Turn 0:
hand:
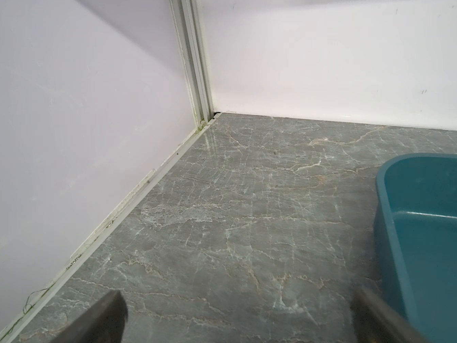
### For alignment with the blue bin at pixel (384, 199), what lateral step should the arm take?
Right: 12 centimetres.

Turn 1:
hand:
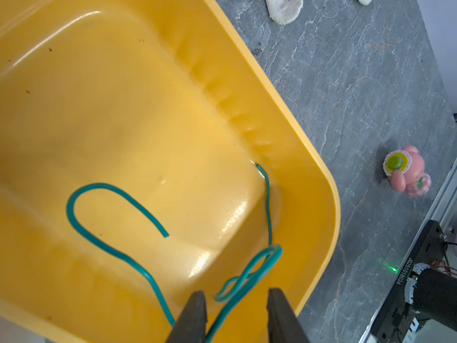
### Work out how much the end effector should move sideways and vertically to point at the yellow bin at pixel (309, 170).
Right: 6 centimetres, then up: 1 centimetre.

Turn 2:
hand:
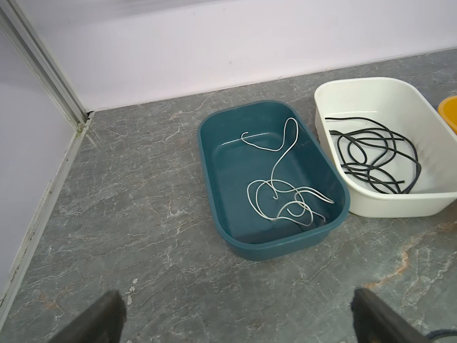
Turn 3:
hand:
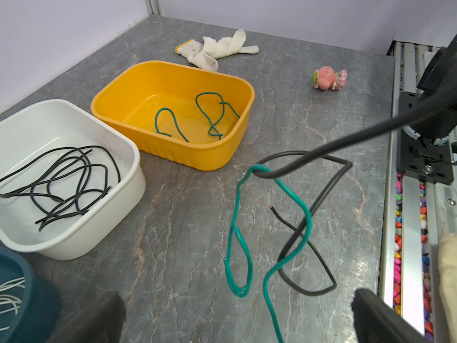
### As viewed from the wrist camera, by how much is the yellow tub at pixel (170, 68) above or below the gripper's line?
Up: 6 centimetres.

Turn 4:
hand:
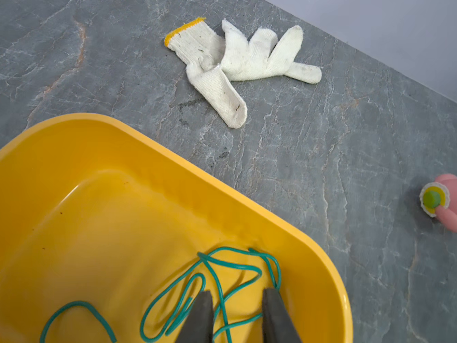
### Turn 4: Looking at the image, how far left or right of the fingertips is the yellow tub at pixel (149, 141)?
Left: 6 centimetres.

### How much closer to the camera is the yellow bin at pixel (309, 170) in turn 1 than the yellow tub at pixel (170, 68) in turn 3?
25 centimetres.

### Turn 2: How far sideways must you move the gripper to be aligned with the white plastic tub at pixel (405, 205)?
Right: 21 centimetres.

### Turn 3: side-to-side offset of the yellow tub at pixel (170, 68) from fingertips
Left: 11 centimetres.

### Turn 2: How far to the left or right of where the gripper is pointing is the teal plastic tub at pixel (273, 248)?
Right: 5 centimetres.

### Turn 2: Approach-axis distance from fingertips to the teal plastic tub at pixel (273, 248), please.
13 centimetres.

